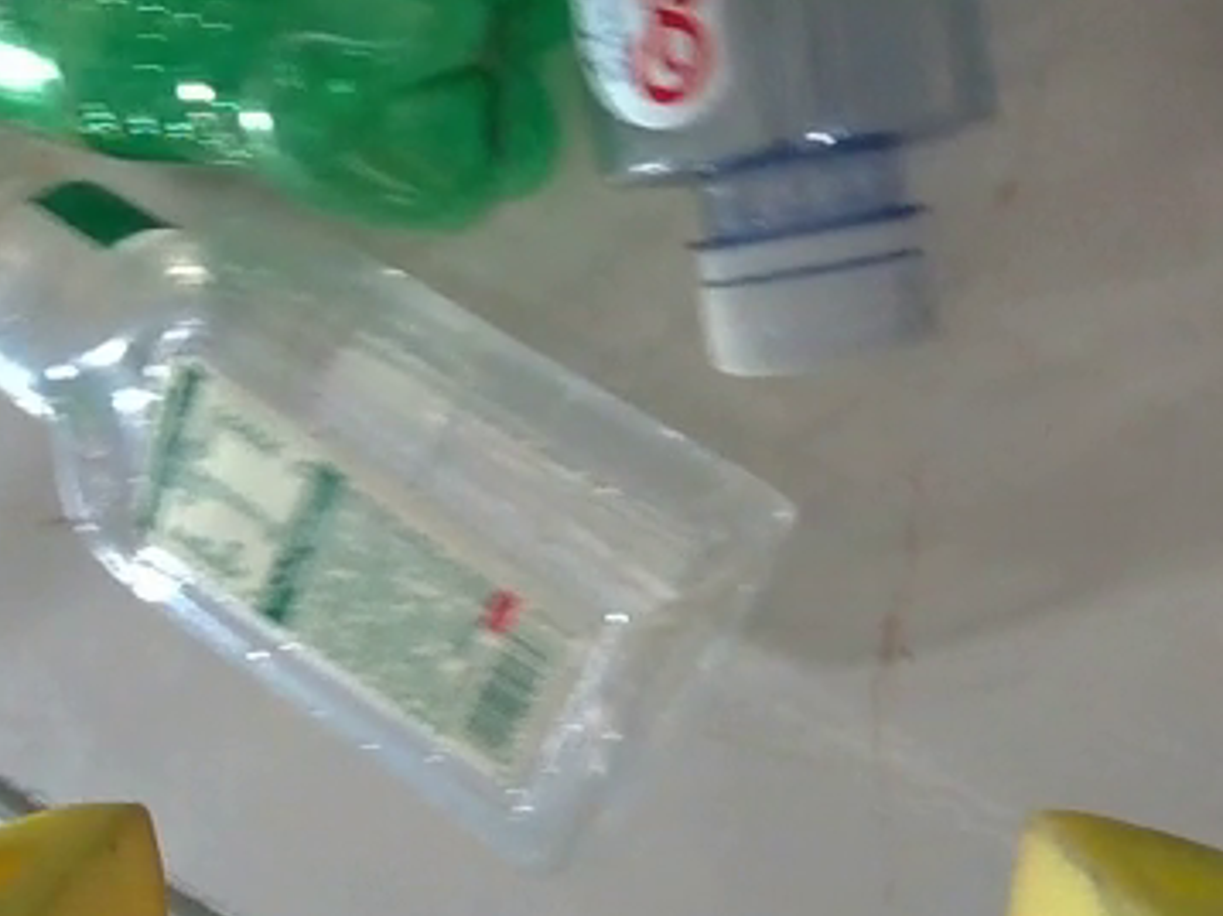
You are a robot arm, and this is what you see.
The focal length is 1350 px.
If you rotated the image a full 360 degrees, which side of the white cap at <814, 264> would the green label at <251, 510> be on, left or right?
left
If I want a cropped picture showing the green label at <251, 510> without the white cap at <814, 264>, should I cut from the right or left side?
right
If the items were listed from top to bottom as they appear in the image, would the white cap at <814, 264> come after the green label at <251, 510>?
no
